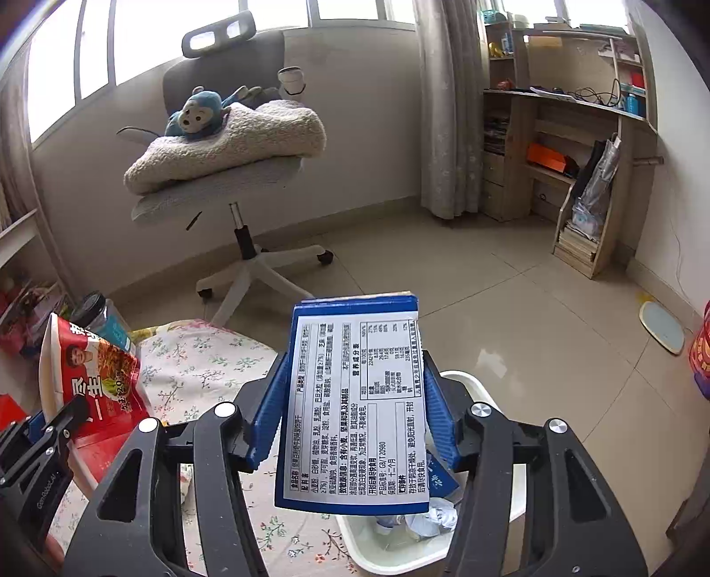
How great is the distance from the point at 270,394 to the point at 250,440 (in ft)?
0.07

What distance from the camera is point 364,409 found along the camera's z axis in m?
0.09

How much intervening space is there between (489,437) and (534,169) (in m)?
1.50

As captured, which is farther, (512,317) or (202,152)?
(512,317)

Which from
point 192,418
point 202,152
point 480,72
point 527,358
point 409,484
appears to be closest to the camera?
point 409,484

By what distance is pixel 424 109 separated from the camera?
3.460 feet

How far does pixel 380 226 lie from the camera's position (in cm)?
136.2

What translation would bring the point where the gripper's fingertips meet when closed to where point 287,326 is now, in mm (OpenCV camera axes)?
(-216, 77, 723)

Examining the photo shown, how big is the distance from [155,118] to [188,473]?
50.69 inches

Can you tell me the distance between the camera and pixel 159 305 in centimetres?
104.8

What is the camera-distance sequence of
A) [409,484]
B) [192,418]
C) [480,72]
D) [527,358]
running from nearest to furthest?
[409,484] < [192,418] < [527,358] < [480,72]

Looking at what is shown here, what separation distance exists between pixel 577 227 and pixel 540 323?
0.53 metres

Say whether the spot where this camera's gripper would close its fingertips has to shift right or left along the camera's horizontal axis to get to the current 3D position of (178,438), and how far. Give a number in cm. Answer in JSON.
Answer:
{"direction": "left", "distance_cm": 5.6}

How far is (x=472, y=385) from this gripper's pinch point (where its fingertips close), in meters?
0.27

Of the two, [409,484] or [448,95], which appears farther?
[448,95]

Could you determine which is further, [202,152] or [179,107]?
[179,107]

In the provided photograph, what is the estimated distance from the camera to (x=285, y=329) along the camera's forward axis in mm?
837

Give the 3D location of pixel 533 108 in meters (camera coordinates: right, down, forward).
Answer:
(0.938, -0.957, 0.965)

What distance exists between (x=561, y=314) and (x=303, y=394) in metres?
0.95

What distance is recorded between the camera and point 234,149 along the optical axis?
0.49m

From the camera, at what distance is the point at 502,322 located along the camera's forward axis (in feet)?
2.48

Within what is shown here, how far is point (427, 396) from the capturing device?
9.3 cm

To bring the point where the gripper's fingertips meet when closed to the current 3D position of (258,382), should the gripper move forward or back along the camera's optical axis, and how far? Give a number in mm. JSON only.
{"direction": "back", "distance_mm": 38}

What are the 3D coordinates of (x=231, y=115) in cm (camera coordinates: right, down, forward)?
(-29.8, -42.4, 51.5)

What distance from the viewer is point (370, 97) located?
1088 mm

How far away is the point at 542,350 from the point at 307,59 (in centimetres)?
144.4

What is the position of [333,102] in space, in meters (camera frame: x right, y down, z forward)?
(-0.102, -0.869, 1.050)
